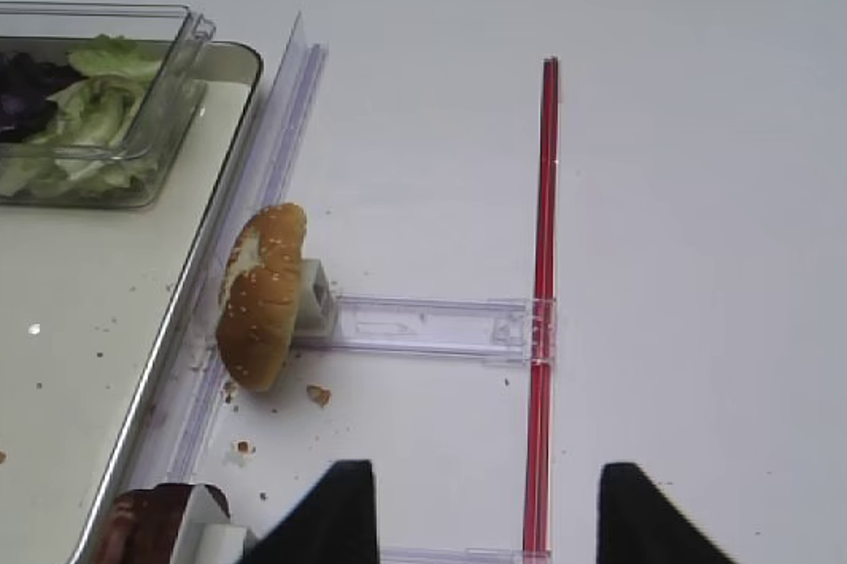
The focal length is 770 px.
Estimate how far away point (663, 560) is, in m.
0.087
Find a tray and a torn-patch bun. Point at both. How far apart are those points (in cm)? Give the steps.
Tray: pixel (83, 291), depth ~ 42.0 cm
Torn-patch bun: pixel (259, 291), depth ~ 33.4 cm
Difference across the image ~ 11.9 cm
Depth difference = 42.0 - 33.4 = 8.6 cm
Distance = sqrt(difference across the image**2 + depth difference**2) = sqrt(11.9**2 + 8.6**2) = 14.7 cm
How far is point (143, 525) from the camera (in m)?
0.289
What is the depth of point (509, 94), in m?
0.521
